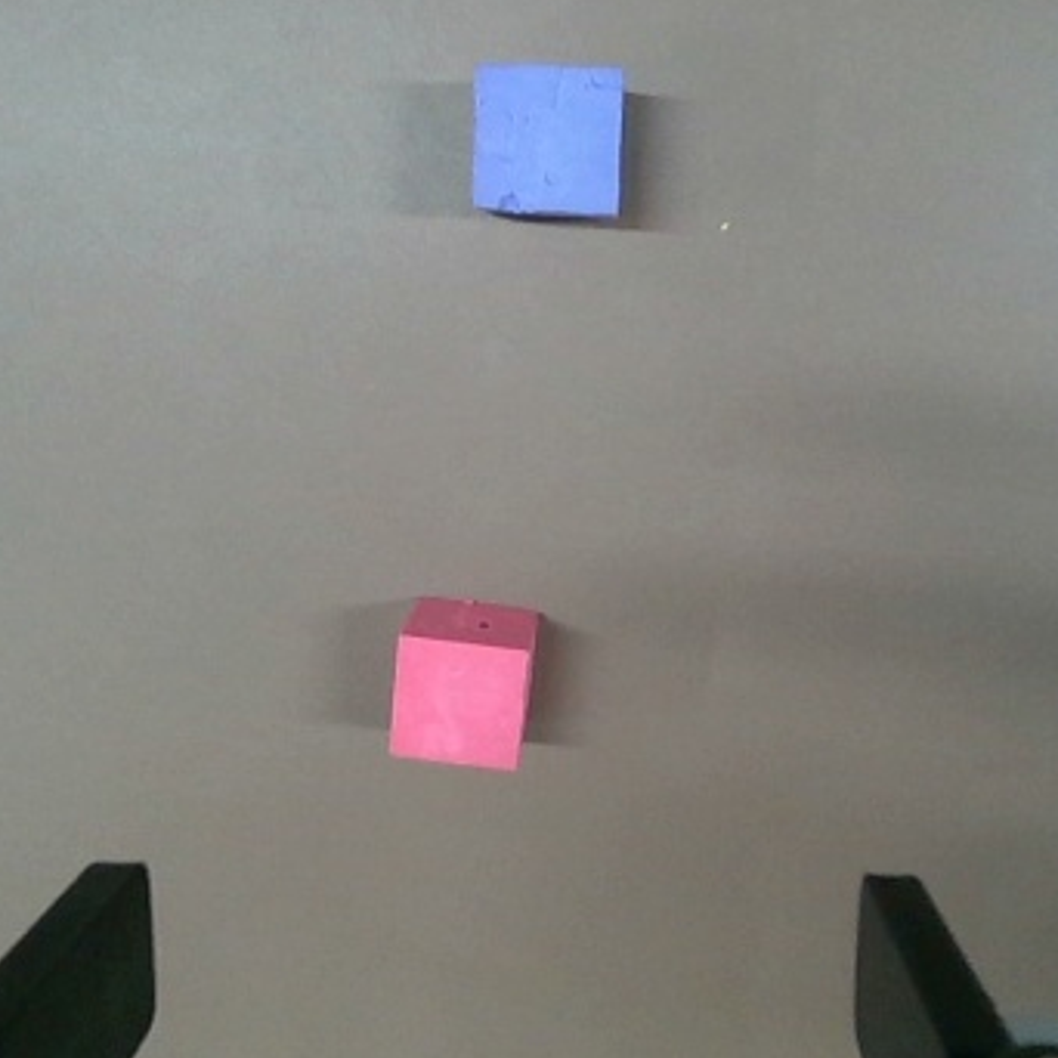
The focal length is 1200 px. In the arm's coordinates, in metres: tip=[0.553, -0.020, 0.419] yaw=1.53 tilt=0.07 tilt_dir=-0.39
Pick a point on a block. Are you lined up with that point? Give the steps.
Block: pixel (549, 119)
Where the gripper would land: (582, 483)
Gap right in the image ≈ -0.010 m
Gap up in the image ≈ 0.162 m
Image right, in the arm's axes = (cos(yaw), sin(yaw)) = (cos(1.53), sin(1.53)) = (0.041, 0.999)
Image up, in the arm's axes = (-sin(yaw), cos(yaw)) = (-0.999, 0.041)
Move = gap right × image right + gap up × image up = -0.010 × (0.041, 0.999) + 0.162 × (-0.999, 0.041) = (-0.162, -0.003) m
New position = tip + move = (0.553, -0.020) + (-0.162, -0.003) = (0.391, -0.023) m
Distance to move = √((-0.162)² + (-0.003)²) = 0.162 m
Lined up (within 0.02 m)? 0.162 ≥ 0.02, so no
